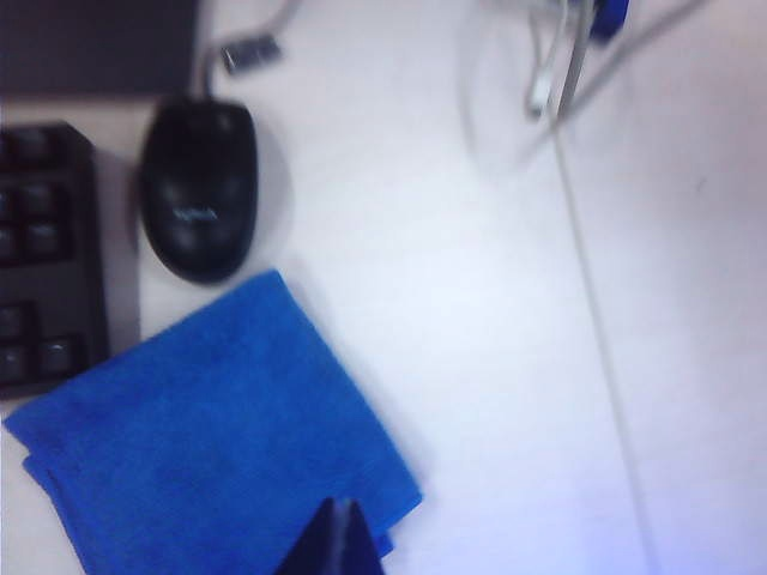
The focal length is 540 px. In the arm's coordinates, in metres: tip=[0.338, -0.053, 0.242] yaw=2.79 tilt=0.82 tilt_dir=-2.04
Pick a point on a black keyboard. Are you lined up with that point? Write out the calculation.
Black keyboard: at (47, 256)
Spot straight below the gripper: (327, 477)
Gap right in the image ≈ -0.141 m
Gap up in the image ≈ 0.100 m
Image right, in the arm's axes = (cos(yaw), sin(yaw)) = (cos(2.79), sin(2.79)) = (-0.939, 0.344)
Image up, in the arm's axes = (-sin(yaw), cos(yaw)) = (-0.344, -0.939)
Move = gap right * image right + gap up * image up = -0.141 * (-0.939, 0.344) + 0.100 * (-0.344, -0.939) = (0.098, -0.142) m
Target = tip + move = (0.338, -0.053) + (0.098, -0.142) = (0.436, -0.195) m
Distance to move = sqrt(0.098^2 + (-0.142)^2) = 0.173 m
Lined up (within 0.02 m)? 0.173 >= 0.02, so no
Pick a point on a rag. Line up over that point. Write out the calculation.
Rag: at (210, 437)
Spot straight below the gripper: (327, 477)
Gap right in the image ≈ -0.060 m
Gap up in the image ≈ 0.018 m
Image right, in the arm's axes = (cos(yaw), sin(yaw)) = (cos(2.79), sin(2.79)) = (-0.939, 0.344)
Image up, in the arm's axes = (-sin(yaw), cos(yaw)) = (-0.344, -0.939)
Move = gap right * image right + gap up * image up = -0.060 * (-0.939, 0.344) + 0.018 * (-0.344, -0.939) = (0.050, -0.038) m
Target = tip + move = (0.338, -0.053) + (0.050, -0.038) = (0.388, -0.091) m
Distance to move = sqrt(0.050^2 + (-0.038)^2) = 0.063 m
Lined up before moving (within 0.02 m)? 0.063 >= 0.02, so no
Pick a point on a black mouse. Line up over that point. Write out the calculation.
Black mouse: at (200, 187)
Spot straight below the gripper: (327, 477)
Gap right in the image ≈ -0.074 m
Gap up in the image ≈ 0.142 m
Image right, in the arm's axes = (cos(yaw), sin(yaw)) = (cos(2.79), sin(2.79)) = (-0.939, 0.344)
Image up, in the arm's axes = (-sin(yaw), cos(yaw)) = (-0.344, -0.939)
Move = gap right * image right + gap up * image up = -0.074 * (-0.939, 0.344) + 0.142 * (-0.344, -0.939) = (0.021, -0.159) m
Target = tip + move = (0.338, -0.053) + (0.021, -0.159) = (0.359, -0.212) m
Distance to move = sqrt(0.021^2 + (-0.159)^2) = 0.160 m
Lined up before moving (within 0.02 m)? 0.160 >= 0.02, so no
